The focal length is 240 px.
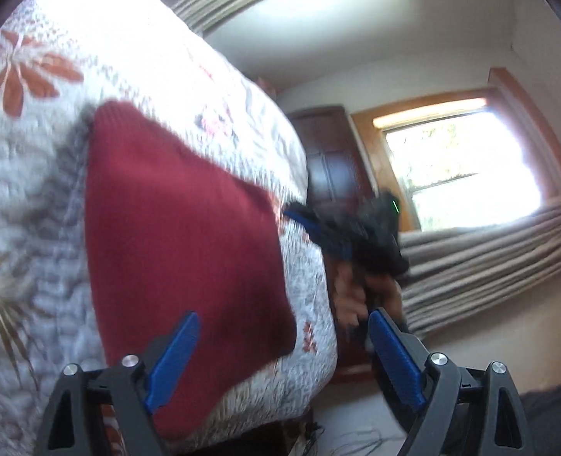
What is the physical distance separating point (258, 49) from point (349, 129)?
3.174 feet

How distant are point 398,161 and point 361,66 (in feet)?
3.32

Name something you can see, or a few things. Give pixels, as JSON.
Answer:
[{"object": "window", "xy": [457, 163]}, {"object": "red knit garment", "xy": [176, 234]}]

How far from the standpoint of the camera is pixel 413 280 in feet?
3.47

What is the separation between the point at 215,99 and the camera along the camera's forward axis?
0.84 meters

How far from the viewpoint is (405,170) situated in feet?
4.74

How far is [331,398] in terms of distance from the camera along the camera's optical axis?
3.885 ft

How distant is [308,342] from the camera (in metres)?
0.66

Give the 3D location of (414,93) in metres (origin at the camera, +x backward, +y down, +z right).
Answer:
(-1.424, -1.082, 1.036)

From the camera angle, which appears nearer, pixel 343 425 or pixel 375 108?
pixel 343 425

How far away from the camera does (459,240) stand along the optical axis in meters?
0.96

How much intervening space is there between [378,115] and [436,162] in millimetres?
536

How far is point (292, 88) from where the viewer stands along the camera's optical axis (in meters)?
1.90

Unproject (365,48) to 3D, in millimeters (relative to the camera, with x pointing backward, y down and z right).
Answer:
(-1515, -1558, 713)

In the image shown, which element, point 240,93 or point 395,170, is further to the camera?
point 395,170

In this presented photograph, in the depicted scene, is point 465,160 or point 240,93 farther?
point 465,160

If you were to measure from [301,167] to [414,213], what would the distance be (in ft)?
2.44

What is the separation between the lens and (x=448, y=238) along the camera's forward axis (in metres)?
1.00
